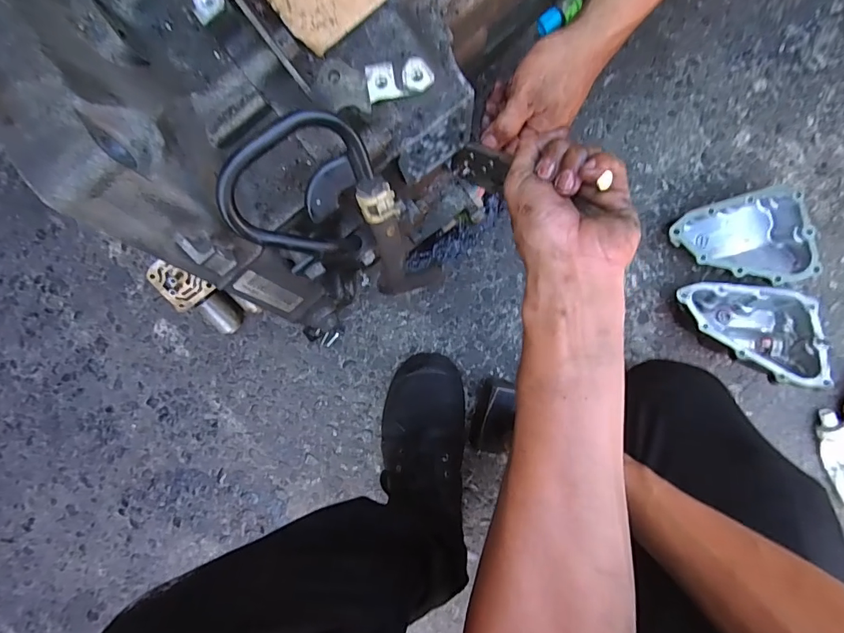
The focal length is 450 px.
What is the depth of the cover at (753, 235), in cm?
55.0
